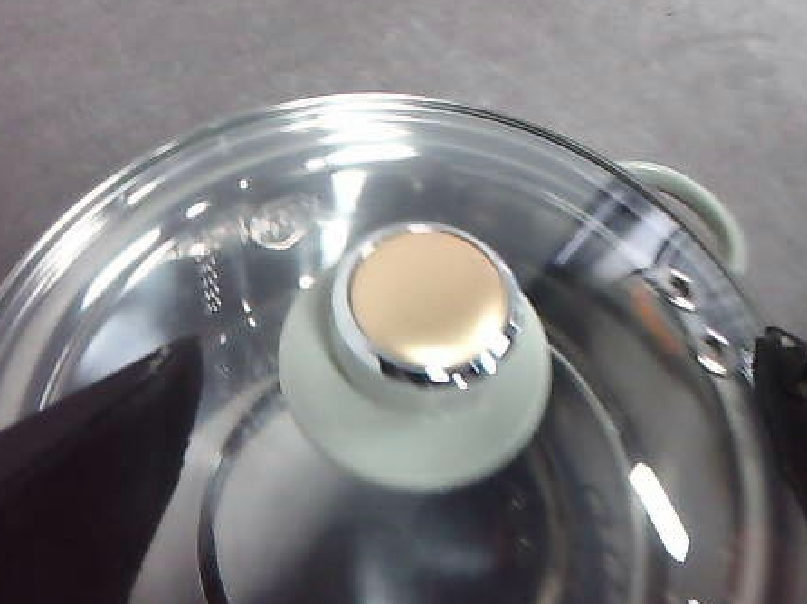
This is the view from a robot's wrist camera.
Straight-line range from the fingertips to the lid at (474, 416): 8.4 cm.
